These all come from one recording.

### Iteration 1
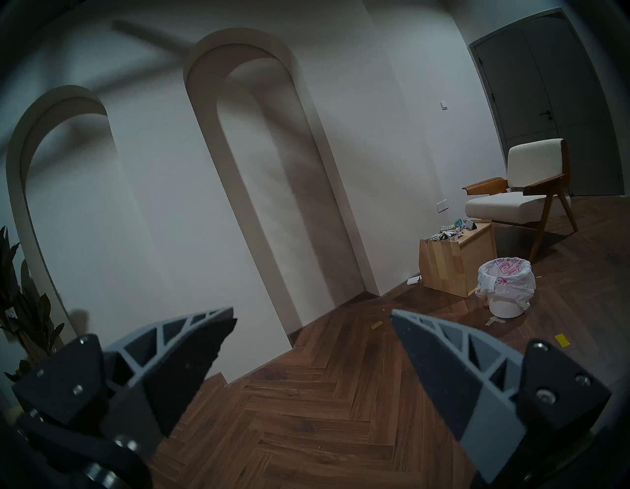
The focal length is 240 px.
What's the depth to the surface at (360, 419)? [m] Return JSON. {"answer_m": 0.95}

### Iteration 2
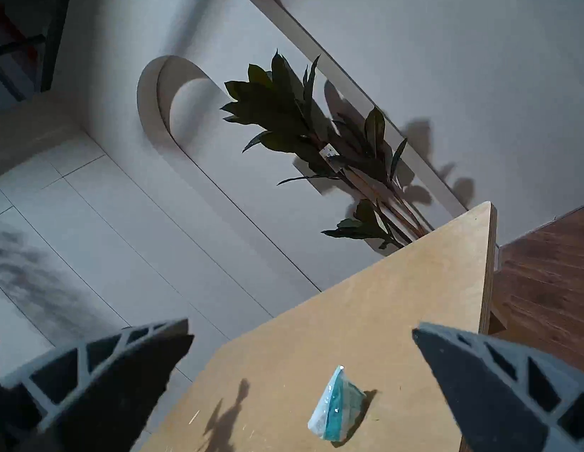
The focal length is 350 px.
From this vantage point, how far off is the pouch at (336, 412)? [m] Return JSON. {"answer_m": 0.39}
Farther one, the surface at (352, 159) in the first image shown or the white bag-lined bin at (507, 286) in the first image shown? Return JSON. {"answer": "surface at (352, 159) in the first image shown"}
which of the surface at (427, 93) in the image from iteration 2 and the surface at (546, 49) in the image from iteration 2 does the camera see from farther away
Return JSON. {"answer": "surface at (427, 93) in the image from iteration 2"}

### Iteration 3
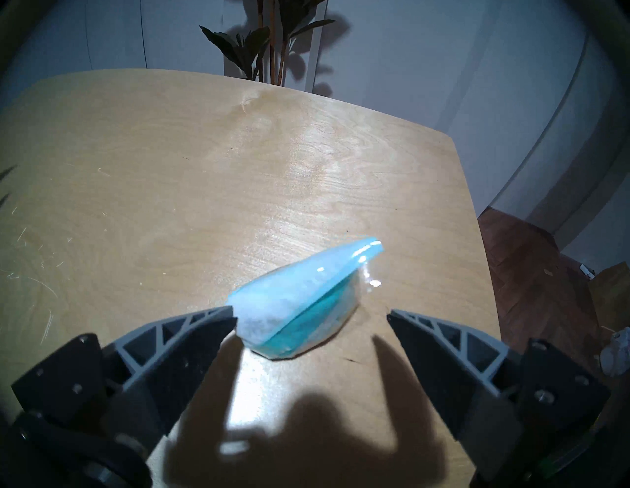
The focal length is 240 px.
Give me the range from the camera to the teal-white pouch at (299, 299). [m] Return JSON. {"answer_m": 0.10}
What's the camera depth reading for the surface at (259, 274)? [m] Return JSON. {"answer_m": 0.17}
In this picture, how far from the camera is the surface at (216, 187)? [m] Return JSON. {"answer_m": 0.22}
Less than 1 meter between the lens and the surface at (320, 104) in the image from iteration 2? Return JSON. {"answer": false}
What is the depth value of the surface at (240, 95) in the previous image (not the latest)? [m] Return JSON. {"answer_m": 1.43}

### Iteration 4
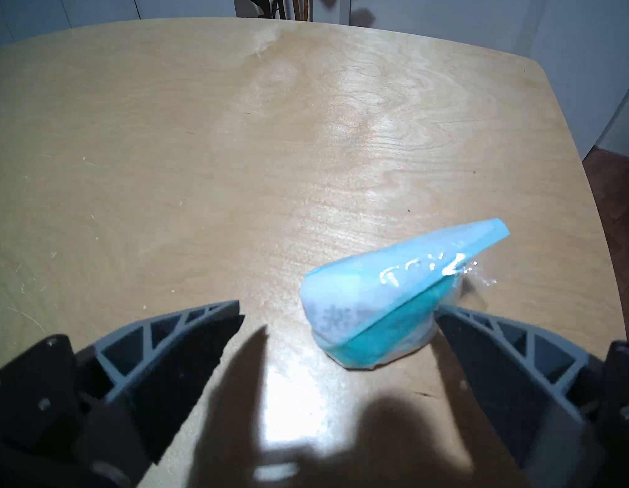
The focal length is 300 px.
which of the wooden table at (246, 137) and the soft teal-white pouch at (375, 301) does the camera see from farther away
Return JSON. {"answer": "wooden table"}
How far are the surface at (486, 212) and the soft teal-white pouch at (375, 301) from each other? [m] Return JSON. {"answer_m": 0.12}
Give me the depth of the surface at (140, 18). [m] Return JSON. {"answer_m": 1.55}

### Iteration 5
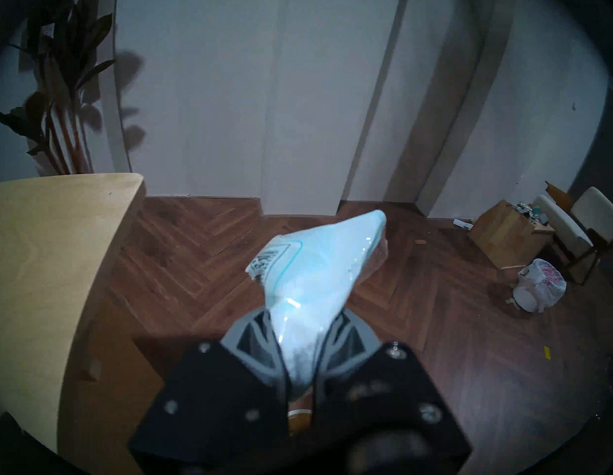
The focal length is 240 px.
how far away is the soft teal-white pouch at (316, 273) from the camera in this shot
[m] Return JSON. {"answer_m": 0.09}
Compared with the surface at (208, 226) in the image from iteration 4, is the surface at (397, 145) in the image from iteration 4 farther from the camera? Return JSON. {"answer": true}
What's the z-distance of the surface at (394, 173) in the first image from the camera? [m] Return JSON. {"answer_m": 1.89}
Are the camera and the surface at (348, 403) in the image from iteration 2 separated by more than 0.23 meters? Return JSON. {"answer": true}
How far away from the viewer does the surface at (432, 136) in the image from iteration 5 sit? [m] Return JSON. {"answer_m": 1.61}
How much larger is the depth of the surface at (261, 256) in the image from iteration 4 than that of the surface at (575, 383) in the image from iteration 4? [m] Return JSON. {"answer_m": 0.12}
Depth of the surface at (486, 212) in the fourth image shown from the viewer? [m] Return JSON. {"answer_m": 0.18}
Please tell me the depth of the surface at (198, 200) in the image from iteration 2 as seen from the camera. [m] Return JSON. {"answer_m": 2.46}
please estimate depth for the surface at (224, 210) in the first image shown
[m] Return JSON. {"answer_m": 1.43}
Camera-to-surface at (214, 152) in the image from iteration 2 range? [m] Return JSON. {"answer_m": 2.41}
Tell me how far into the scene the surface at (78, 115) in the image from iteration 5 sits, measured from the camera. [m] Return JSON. {"answer_m": 0.85}
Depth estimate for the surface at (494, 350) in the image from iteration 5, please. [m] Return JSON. {"answer_m": 1.02}
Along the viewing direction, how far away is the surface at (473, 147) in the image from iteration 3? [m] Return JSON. {"answer_m": 1.21}
